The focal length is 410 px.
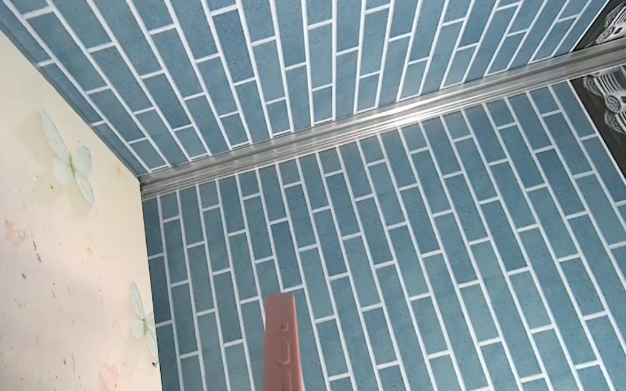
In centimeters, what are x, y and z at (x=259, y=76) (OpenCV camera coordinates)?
(-8.6, -16.5, 64.9)

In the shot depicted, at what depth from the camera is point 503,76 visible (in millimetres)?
819

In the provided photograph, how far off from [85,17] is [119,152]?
10.18 inches

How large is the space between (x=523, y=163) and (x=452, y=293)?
0.261 metres

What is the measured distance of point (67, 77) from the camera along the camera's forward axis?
21.63 inches

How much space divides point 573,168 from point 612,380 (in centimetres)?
33.1

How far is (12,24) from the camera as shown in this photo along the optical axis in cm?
46.9

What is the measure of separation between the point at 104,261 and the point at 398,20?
1.705ft

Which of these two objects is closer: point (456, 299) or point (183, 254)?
point (456, 299)

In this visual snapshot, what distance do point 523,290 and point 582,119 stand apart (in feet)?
1.069

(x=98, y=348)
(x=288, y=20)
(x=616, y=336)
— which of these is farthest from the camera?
(x=616, y=336)

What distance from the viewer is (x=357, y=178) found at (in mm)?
782

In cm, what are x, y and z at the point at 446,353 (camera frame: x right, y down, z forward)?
(21.2, 24.0, 64.7)

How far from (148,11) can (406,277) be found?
1.735 ft

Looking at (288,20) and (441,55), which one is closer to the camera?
(288,20)

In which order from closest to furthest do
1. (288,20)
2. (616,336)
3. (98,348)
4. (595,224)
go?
(98,348)
(288,20)
(616,336)
(595,224)

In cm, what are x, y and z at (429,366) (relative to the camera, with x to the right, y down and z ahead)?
(18.5, 25.9, 64.1)

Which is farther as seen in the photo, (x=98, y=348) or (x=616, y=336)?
(x=616, y=336)

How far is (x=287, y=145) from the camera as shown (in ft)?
2.622

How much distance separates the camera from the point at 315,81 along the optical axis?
0.697m

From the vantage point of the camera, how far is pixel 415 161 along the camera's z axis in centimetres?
78.7

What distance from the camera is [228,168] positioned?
79.2 centimetres

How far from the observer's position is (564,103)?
814 millimetres
